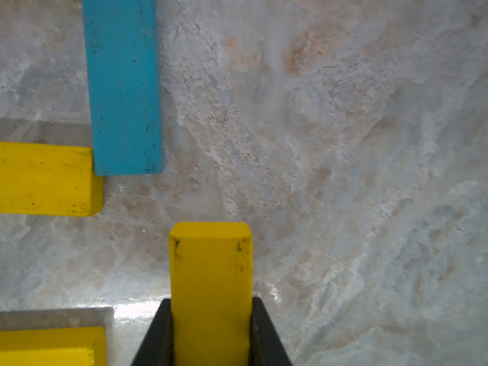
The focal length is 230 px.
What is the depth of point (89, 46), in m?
0.10
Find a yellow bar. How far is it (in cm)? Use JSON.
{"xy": [62, 356], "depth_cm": 10.9}
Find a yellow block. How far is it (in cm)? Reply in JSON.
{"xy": [211, 248], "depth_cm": 7.8}
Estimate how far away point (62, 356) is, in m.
0.11
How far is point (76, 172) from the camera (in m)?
0.10
